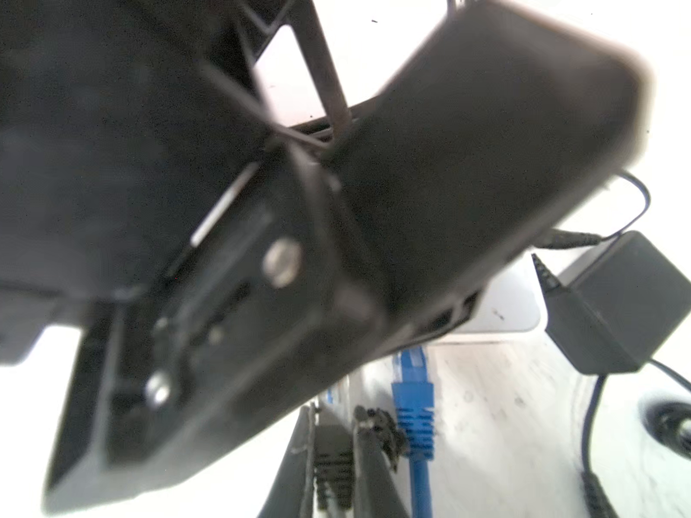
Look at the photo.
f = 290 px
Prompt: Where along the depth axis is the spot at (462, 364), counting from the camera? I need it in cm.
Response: 12.4 centimeters

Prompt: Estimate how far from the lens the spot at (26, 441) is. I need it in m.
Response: 0.093 meters

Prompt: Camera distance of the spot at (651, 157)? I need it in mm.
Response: 185 millimeters

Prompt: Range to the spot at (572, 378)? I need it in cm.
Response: 12.9 centimeters

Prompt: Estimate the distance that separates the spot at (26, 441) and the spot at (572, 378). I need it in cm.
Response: 20.6 centimeters

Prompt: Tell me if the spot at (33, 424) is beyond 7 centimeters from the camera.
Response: yes

